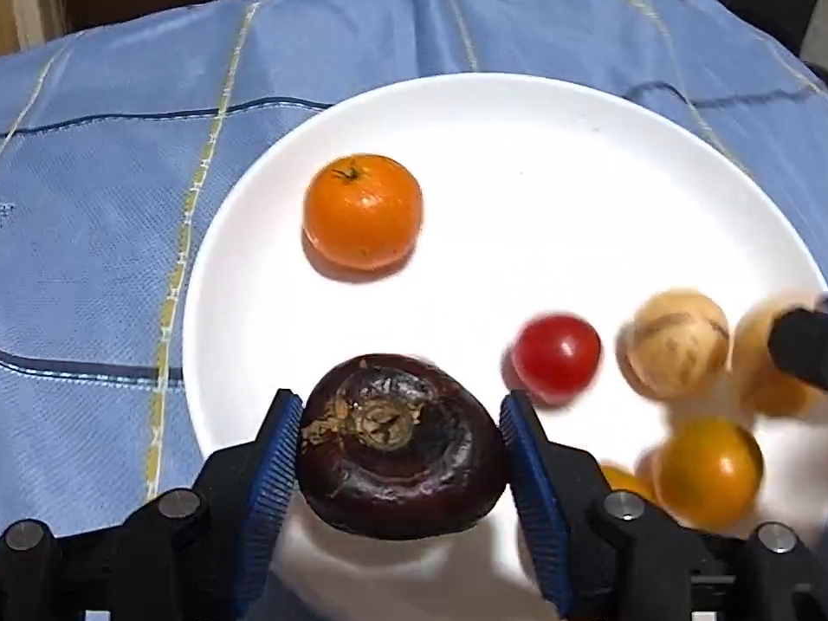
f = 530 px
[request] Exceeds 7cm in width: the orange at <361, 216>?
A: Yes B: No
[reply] B
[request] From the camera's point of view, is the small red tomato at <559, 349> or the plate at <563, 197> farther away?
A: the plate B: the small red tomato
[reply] A
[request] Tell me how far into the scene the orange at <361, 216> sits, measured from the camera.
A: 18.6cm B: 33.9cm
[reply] A
